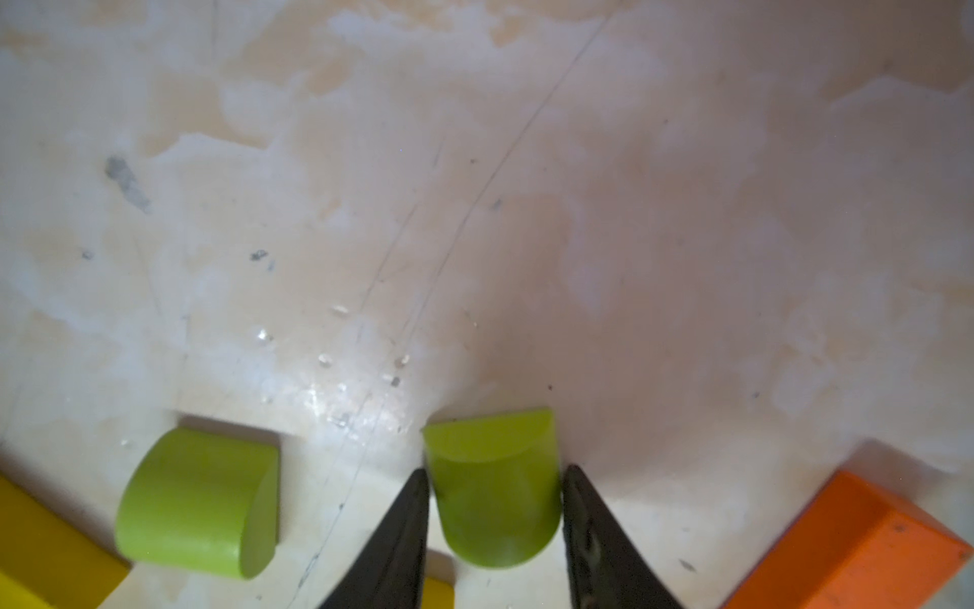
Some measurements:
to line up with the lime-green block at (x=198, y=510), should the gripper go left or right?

Left

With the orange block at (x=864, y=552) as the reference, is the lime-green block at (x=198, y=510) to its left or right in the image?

Left

